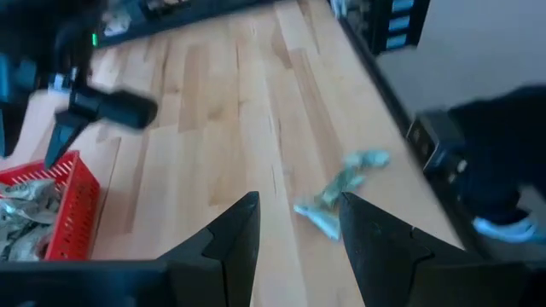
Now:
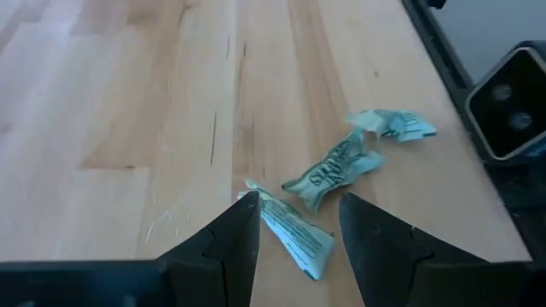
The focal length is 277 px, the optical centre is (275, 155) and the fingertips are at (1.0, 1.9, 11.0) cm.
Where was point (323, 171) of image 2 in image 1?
[333, 187]
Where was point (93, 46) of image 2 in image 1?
[193, 137]
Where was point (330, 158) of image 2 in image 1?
[336, 180]
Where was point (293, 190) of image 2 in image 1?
[320, 199]
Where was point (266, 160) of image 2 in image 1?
[303, 187]
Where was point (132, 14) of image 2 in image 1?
[210, 113]
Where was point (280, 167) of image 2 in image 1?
[311, 189]
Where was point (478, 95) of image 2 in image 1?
[409, 136]
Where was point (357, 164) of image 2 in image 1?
[351, 182]
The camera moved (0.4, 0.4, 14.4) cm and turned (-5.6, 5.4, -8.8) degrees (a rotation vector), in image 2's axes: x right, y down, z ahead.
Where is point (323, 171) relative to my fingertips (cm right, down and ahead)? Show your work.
Same point in image 1: (333, 187)
Lens distortion: small
Corrected for the turn = (333, 187) rotated by (5.6, -5.4, 8.8) degrees = (303, 166)
Shift in x = 303 - 323 = -20 px
Pixels from centre = 303 - 275 = 28 px
Depth = (focal length × move right - pixels from centre × move ahead) / shift = (277 × 0.4 - 28 × 14.4) / (-20) = (110.8 - 403.2) / (-20) = -292.4 / (-20) = 14.6 cm
Right of the camera = (x - centre x) × depth / focal length = (323 - 275) × 14.6 / 277 = 2.5 cm
Down from the camera = (y - centre y) × depth / focal length = (171 - 155) × 14.6 / 277 = 0.8 cm
From the fingertips = (right, down, depth) - fingertips = (2.5, 0.8, 14.6) - (1.0, 1.9, 11.0) = (1.5, -1.1, 3.6) cm
Between the fingers? no
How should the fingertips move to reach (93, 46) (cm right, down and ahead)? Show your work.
Same point in image 1: (193, 137)
Lens distortion: small
Corrected for the turn = (193, 137) rotated by (5.6, -5.4, 8.8) degrees = (169, 94)
Shift in x = 169 - 93 = 76 px
Pixels from centre = 169 - 275 = -106 px
Depth = (focal length × move right - pixels from centre × move ahead) / shift = (277 × 0.4 - (-106) × 14.4) / 76 = (110.8 - (-1526.4)) / 76 = 1637.2 / 76 = 21.5 cm
Right of the camera ≈ -14.3 cm
Down from the camera ≈ -8.7 cm
From the fingertips = (right, down, depth) - fingertips = (-14.3, -8.7, 21.5) - (1.0, 1.9, 11.0) = (-15.3, -10.6, 10.5) cm
Between the fingers? no
